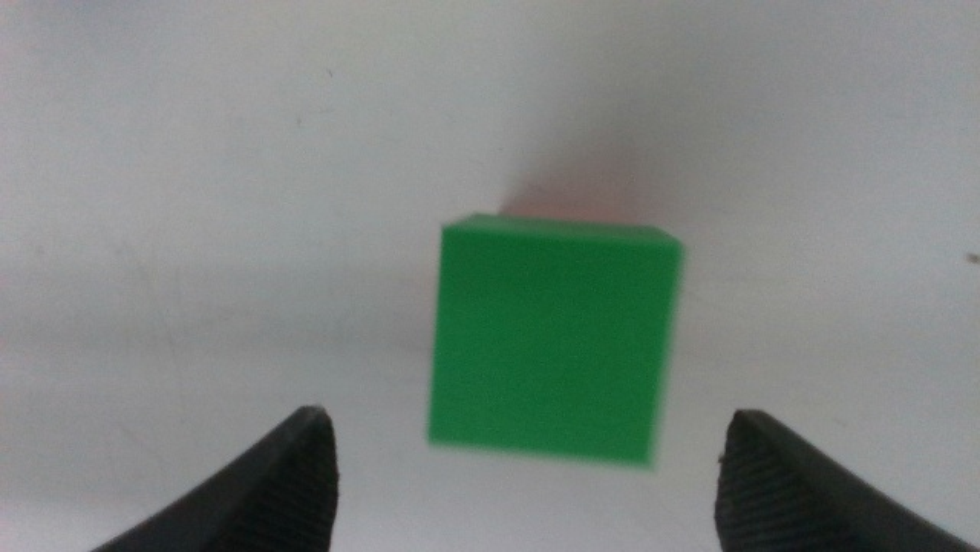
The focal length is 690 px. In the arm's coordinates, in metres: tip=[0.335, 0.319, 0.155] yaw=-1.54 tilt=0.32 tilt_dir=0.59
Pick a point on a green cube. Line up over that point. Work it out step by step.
Green cube: at (553, 338)
Spot straight below the gripper: (549, 403)
Gap right in the image ≈ 0.000 m
Gap up in the image ≈ 0.015 m
Image right, in the arm's axes = (cos(yaw), sin(yaw)) = (cos(-1.54), sin(-1.54)) = (0.031, -1.000)
Image up, in the arm's axes = (-sin(yaw), cos(yaw)) = (1.000, 0.031)
Move = gap right × image right + gap up × image up = 0.000 × (0.031, -1.000) + 0.015 × (1.000, 0.031) = (0.015, 0.000) m
Goal = tip + move = (0.335, 0.319) + (0.015, 0.000) = (0.350, 0.319) m
Distance to move = √(0.015² + 0.000²) = 0.015 m
Lined up already (within 0.02 m)? 0.015 < 0.02, so yes
